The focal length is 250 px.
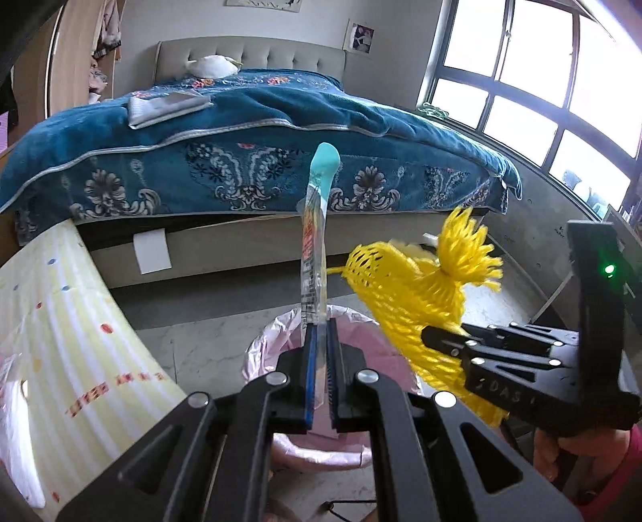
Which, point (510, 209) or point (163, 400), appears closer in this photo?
point (163, 400)

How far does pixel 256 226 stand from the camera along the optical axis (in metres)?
0.564

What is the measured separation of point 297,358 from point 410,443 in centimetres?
5.5

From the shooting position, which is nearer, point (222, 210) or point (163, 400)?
point (163, 400)

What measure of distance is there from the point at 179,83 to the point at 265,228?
63.95 inches

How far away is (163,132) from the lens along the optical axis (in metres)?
0.298

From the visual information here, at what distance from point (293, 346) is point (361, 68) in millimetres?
2655

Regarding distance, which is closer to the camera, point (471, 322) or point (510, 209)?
point (471, 322)

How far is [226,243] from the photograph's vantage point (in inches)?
22.00

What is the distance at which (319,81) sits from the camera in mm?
1589

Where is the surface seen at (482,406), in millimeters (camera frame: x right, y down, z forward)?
(85, 71, 94)

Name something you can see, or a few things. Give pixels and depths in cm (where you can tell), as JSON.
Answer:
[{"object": "marble floor", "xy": [193, 349], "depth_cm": 56.7}, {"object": "large window", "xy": [522, 72]}, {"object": "bed", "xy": [241, 133], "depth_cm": 37.2}, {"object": "yellow foam fruit net", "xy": [413, 289]}, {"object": "pale yellow spotted cloth", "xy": [60, 321]}, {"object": "clear plastic wrapper", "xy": [314, 257]}]

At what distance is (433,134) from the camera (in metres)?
0.531

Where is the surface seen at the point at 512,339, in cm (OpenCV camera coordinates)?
(14.7, 5.3, 14.2)

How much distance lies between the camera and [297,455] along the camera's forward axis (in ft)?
0.772

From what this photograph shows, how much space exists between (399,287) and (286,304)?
1.915ft

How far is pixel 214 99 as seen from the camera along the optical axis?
32.8cm

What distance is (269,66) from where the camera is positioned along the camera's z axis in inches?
62.08
